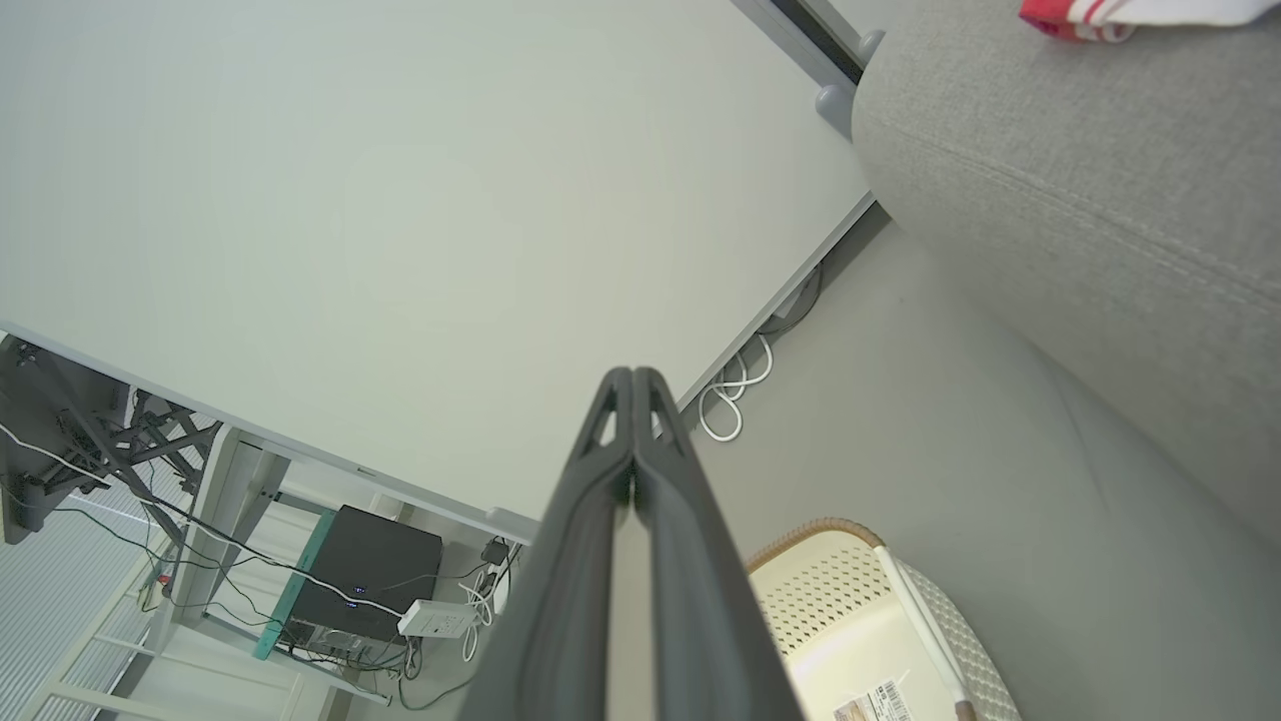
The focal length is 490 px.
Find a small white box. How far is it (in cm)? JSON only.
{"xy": [433, 619], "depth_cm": 129.1}
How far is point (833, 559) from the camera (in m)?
0.474
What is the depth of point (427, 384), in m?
0.831
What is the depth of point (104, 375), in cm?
80.5
